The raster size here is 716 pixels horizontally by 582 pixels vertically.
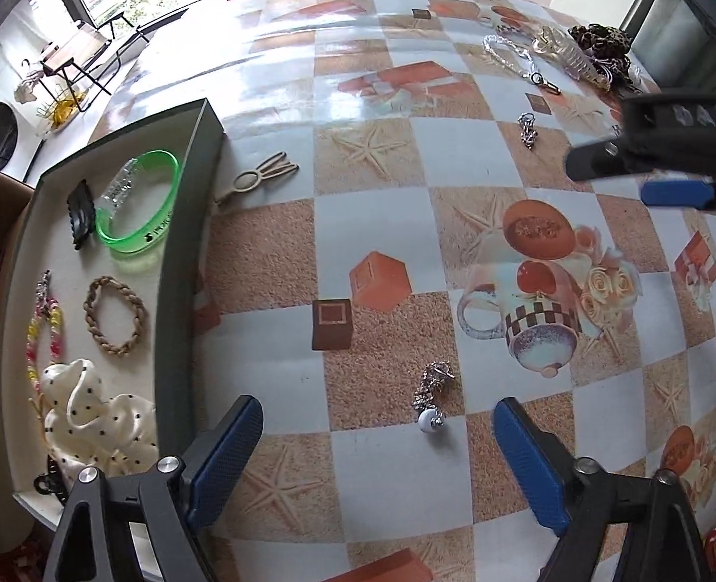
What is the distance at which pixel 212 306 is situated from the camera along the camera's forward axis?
0.529ft

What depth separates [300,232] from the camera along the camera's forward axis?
0.17 meters

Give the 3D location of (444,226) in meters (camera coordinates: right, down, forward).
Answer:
(0.048, -0.037, 0.169)

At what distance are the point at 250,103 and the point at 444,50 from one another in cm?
18.1

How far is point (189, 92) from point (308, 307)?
0.25 m

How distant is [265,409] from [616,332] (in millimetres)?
209

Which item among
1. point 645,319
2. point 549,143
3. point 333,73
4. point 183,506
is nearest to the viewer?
point 183,506

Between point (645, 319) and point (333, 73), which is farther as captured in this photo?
point (333, 73)

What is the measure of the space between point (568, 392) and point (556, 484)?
0.10 m

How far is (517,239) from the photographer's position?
0.17m

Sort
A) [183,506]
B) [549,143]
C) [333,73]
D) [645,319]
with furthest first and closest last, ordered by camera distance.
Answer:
[333,73] > [549,143] > [645,319] > [183,506]

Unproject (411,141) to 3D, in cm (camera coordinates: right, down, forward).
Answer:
(3.3, -9.8, 18.8)

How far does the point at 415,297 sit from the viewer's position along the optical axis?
6.22 inches

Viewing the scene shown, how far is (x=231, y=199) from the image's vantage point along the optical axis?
0.18m

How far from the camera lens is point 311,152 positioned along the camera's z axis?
7.43 inches

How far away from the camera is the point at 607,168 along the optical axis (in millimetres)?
102

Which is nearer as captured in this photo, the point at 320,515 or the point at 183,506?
the point at 183,506

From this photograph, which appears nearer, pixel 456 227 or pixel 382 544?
pixel 382 544

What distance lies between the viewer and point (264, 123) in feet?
0.66

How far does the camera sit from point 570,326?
149 millimetres

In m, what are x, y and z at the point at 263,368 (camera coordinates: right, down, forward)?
(-0.048, 0.038, 0.151)

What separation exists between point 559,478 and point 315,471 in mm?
113

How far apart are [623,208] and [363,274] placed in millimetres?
207
